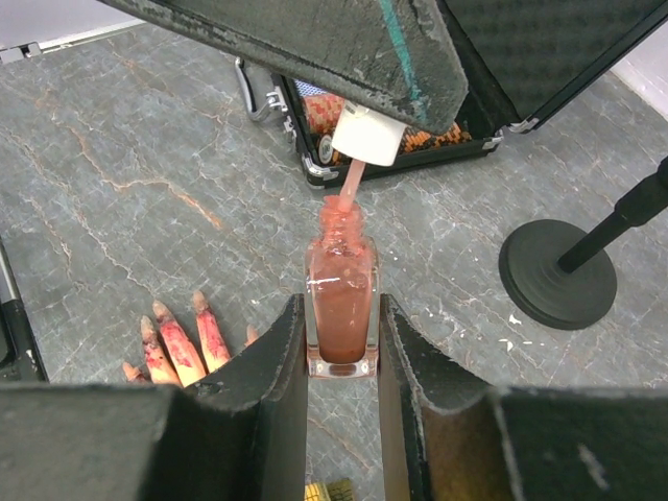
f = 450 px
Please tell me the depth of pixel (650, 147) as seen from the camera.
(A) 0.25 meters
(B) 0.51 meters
B
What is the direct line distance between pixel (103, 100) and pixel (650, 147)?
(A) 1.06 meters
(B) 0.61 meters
B
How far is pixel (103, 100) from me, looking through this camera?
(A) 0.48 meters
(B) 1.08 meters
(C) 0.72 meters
A
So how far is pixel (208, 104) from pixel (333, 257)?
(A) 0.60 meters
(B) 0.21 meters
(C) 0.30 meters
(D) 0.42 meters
D
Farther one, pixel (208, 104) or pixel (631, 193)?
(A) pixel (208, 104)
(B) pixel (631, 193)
A
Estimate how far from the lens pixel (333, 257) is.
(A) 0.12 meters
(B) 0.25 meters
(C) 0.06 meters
A
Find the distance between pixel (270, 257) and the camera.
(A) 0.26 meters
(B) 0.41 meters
B
